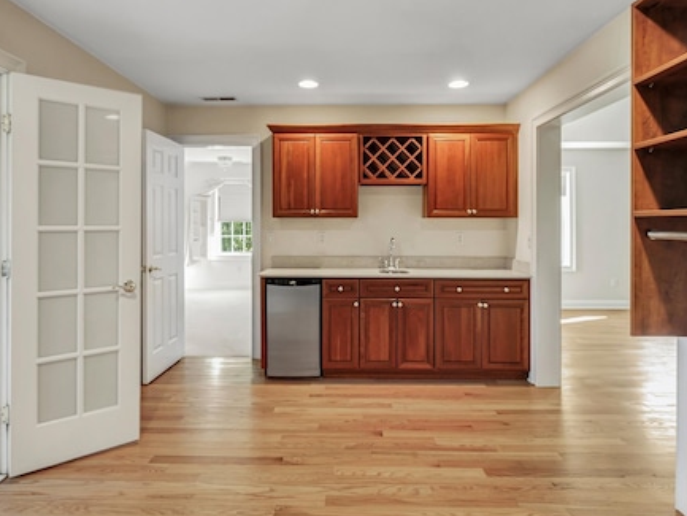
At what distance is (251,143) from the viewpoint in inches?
204

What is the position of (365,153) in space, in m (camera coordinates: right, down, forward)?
(0.20, -0.96, 4.99)

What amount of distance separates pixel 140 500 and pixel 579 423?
8.93ft

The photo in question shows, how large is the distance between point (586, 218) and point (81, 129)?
25.3ft

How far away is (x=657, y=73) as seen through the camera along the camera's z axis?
1.88 m

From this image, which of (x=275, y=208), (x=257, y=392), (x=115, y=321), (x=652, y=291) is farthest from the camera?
(x=275, y=208)

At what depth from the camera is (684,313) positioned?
7.00 ft

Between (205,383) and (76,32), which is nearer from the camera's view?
(76,32)

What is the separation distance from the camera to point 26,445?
111 inches

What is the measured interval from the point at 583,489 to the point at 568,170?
684 centimetres

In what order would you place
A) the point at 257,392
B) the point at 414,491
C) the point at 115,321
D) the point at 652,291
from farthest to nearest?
the point at 257,392 → the point at 115,321 → the point at 414,491 → the point at 652,291

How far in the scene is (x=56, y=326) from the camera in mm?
2918

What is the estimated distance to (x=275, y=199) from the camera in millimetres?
4990

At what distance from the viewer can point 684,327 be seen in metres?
2.14

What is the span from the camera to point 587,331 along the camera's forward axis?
680 centimetres

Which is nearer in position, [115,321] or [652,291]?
[652,291]

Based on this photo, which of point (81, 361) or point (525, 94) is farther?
point (525, 94)

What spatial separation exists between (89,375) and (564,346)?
4.81 metres

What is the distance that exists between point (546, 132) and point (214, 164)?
27.6 ft

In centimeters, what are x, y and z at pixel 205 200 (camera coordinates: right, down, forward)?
(-296, -123, 1162)

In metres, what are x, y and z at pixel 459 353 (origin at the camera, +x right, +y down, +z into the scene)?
(0.97, 0.80, 4.60)

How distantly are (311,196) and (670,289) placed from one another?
332 centimetres

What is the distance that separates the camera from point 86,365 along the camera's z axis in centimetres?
305
